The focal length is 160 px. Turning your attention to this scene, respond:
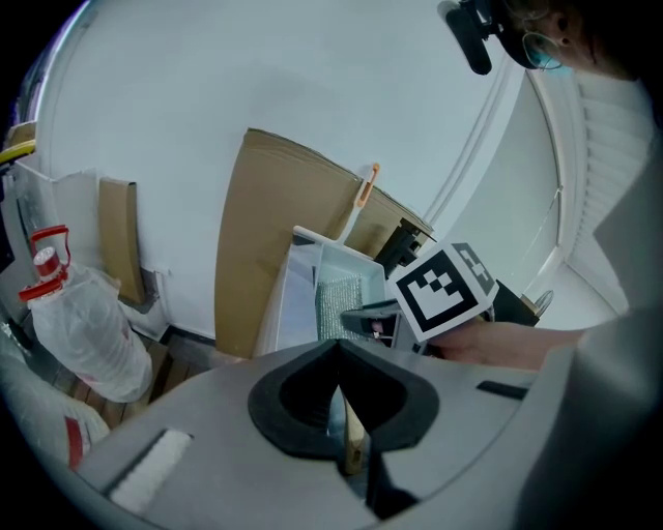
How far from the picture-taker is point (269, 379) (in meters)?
0.054

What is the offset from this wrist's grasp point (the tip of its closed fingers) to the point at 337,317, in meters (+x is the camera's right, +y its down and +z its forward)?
(-0.001, 0.037, 0.141)

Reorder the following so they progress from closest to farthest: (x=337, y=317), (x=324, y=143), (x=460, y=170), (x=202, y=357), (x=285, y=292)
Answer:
(x=285, y=292)
(x=337, y=317)
(x=324, y=143)
(x=460, y=170)
(x=202, y=357)

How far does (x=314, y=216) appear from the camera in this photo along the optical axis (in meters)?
0.413

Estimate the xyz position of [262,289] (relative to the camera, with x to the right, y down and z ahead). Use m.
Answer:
(-0.245, 0.092, 0.514)

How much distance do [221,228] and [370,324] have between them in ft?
1.505

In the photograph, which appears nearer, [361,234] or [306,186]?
[306,186]

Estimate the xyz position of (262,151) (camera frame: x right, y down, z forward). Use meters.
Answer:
(-0.169, -0.269, 0.311)

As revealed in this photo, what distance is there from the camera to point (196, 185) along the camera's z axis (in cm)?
32.0

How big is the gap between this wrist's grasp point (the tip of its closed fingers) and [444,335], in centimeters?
9.5

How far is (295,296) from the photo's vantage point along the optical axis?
225 mm

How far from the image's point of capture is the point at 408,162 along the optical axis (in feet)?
1.260

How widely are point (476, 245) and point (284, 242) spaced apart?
103.7 centimetres

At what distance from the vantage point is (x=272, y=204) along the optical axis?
380mm

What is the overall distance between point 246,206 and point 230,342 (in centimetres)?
68.5

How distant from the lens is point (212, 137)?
0.267m

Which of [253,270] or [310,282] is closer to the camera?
[310,282]

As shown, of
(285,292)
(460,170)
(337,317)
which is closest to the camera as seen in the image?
(285,292)

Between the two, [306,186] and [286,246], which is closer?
[306,186]

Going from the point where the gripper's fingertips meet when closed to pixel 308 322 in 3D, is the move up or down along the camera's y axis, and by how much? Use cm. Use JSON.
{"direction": "down", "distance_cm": 2.5}

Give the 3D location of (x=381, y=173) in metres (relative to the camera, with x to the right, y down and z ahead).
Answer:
(0.137, -0.252, 0.393)

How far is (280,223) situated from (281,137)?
0.716ft

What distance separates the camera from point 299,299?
0.224 metres

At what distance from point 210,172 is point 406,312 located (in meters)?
0.511

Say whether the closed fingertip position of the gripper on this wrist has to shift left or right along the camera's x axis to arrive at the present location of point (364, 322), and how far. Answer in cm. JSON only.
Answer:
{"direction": "right", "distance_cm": 3.2}

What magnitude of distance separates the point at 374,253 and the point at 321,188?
256 mm

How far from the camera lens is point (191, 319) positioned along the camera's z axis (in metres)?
0.567
